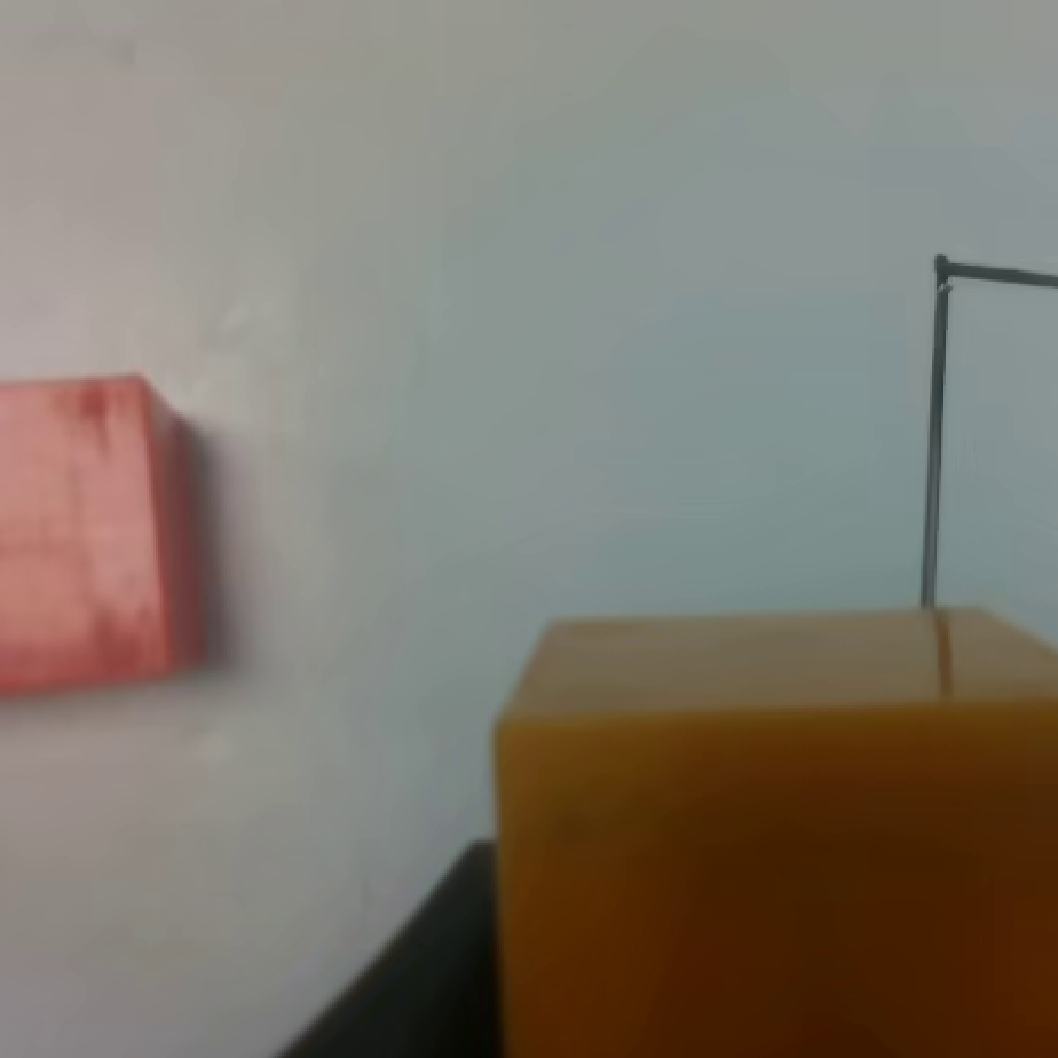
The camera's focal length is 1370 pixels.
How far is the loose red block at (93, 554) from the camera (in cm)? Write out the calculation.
True size ≈ 4.3 cm
Edges: (85, 380), (100, 686)
Size in the image = √((100 − 85)² + (686 − 380)²) = 306 px
Distance from the camera = focal length × true size ÷ size in the image = 1370 × 4.3 ÷ 306 = 19.3 cm
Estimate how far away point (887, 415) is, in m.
0.26
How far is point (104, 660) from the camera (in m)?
0.20
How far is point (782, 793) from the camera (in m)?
0.09
